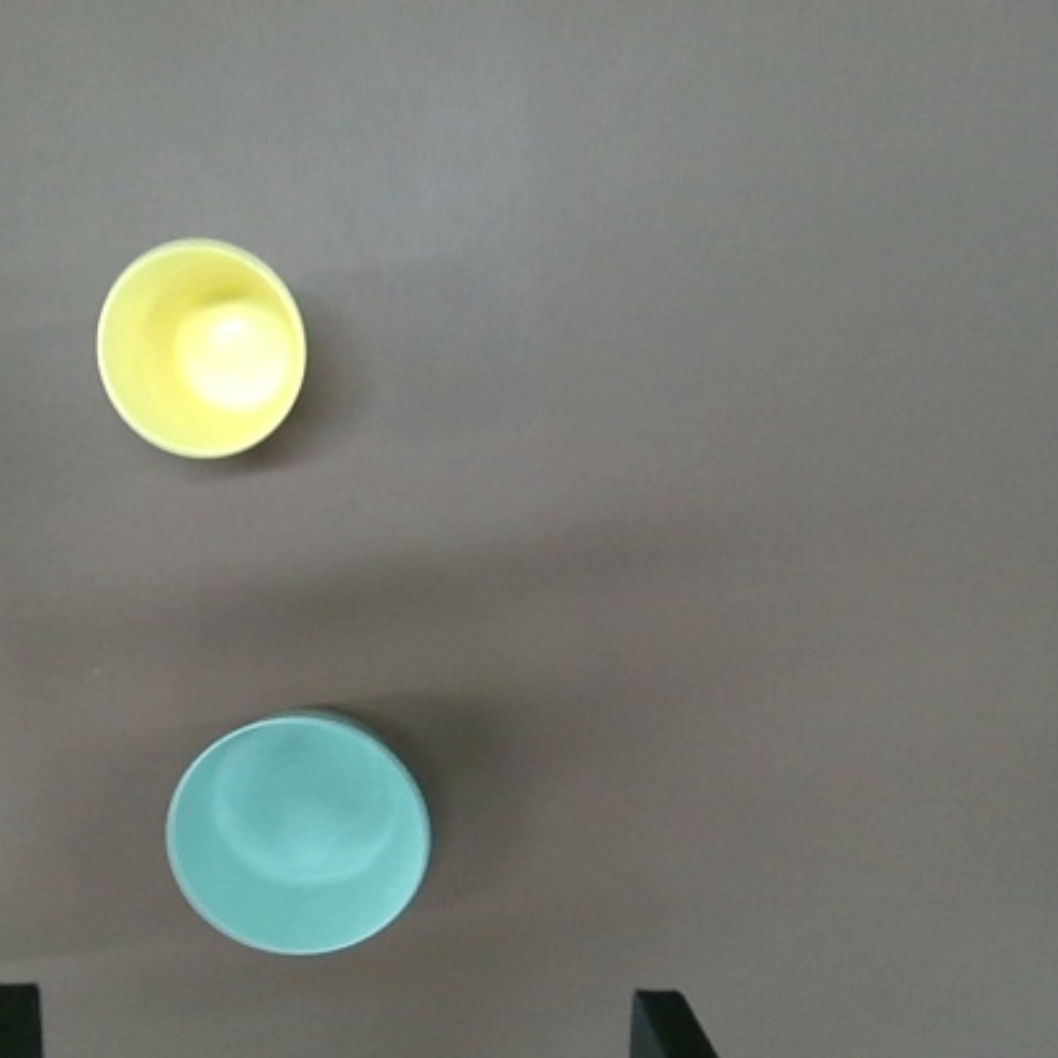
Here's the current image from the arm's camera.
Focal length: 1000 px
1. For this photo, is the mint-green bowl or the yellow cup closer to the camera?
The yellow cup.
